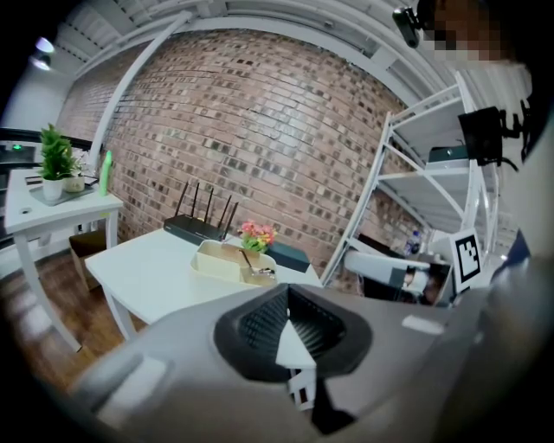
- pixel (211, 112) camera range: 594 millimeters.
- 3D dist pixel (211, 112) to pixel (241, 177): 466 millimeters.
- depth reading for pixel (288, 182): 710 millimeters.
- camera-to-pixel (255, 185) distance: 700 millimeters.
